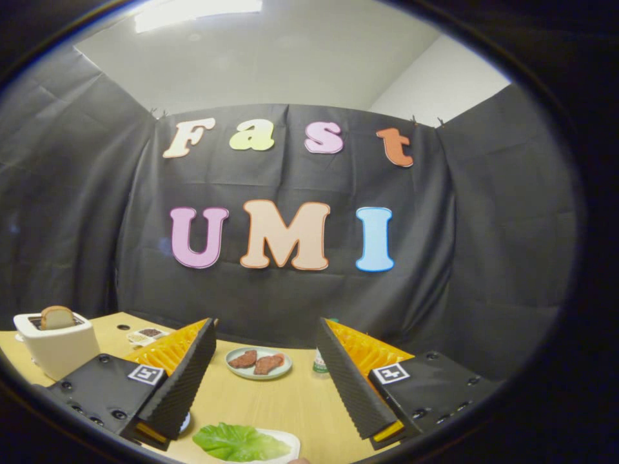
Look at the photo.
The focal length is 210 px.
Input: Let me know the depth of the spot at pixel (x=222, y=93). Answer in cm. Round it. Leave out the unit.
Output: 173
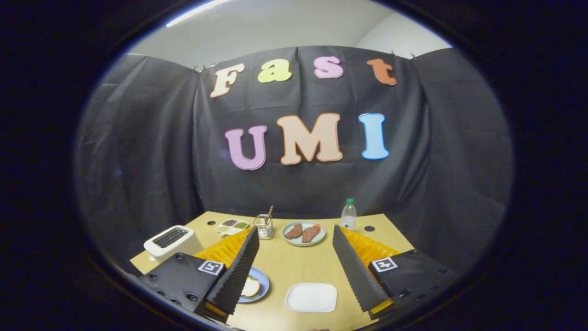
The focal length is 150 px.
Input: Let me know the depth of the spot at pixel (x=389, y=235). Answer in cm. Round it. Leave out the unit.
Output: 56
